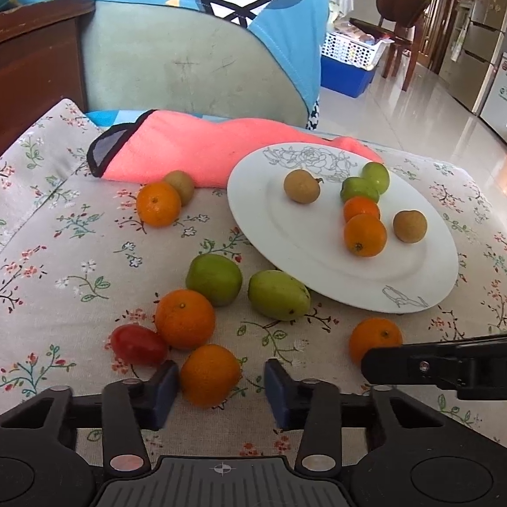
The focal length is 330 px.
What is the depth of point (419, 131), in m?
1.324
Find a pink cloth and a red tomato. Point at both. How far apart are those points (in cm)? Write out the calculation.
Pink cloth: at (188, 151), depth: about 26.7 cm
Red tomato: at (139, 345), depth: about 16.1 cm
Difference across the image: about 14.9 cm
Depth difference = 26.7 - 16.1 = 10.6 cm
Distance = sqrt(difference across the image^2 + depth difference^2) = sqrt(14.9^2 + 10.6^2) = 18.3 cm
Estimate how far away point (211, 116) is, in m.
0.401
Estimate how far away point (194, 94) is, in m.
0.380
